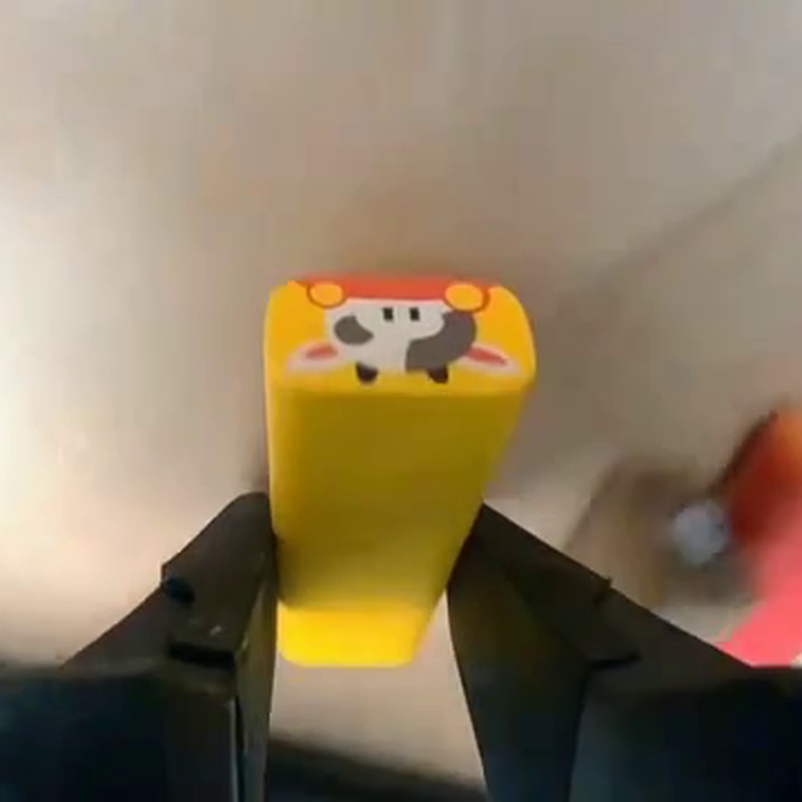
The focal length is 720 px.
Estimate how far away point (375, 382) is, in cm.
6.7
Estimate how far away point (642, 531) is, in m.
0.119
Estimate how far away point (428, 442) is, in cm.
7.3
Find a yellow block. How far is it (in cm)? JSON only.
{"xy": [397, 353], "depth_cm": 6.8}
